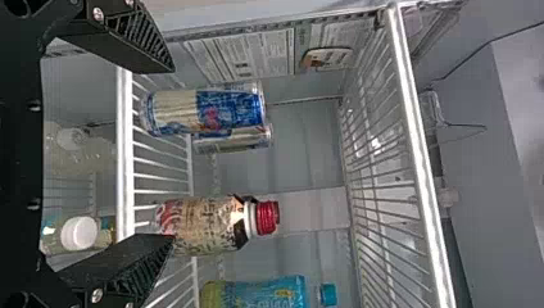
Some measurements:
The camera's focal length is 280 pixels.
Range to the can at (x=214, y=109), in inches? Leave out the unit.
11.6
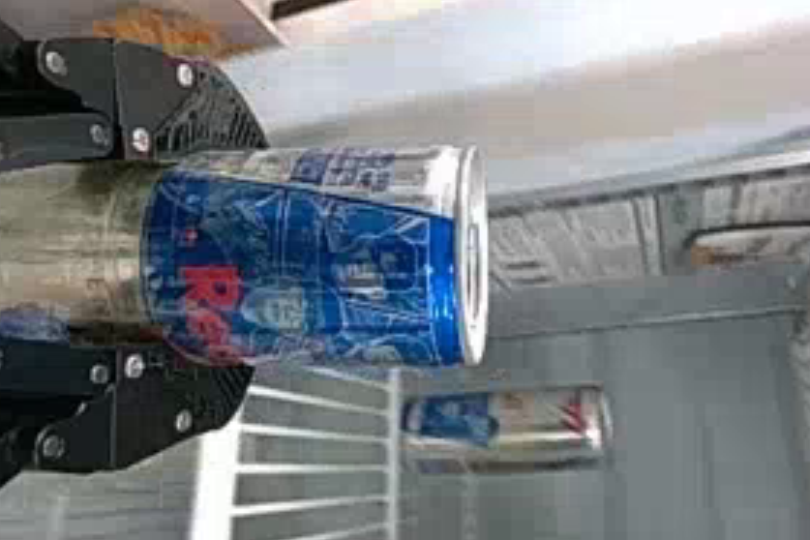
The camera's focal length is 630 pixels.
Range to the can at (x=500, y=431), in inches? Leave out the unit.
15.5
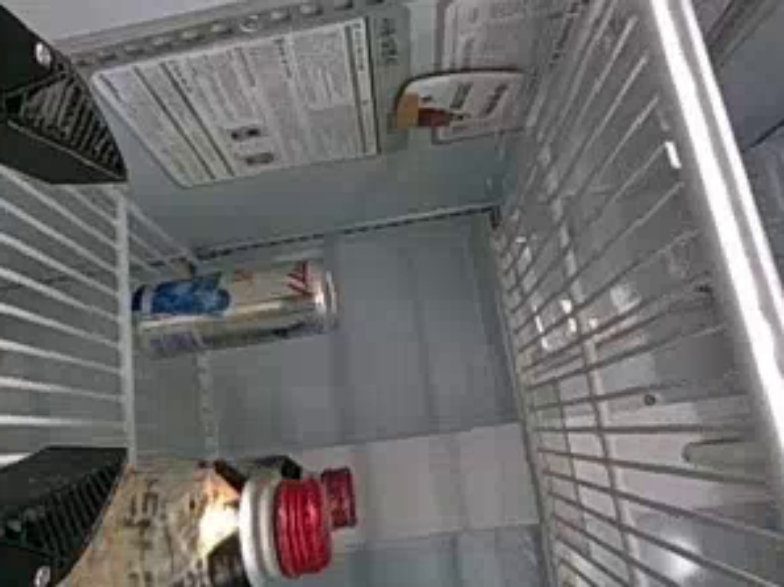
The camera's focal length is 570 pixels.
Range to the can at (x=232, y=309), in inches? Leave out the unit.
14.6
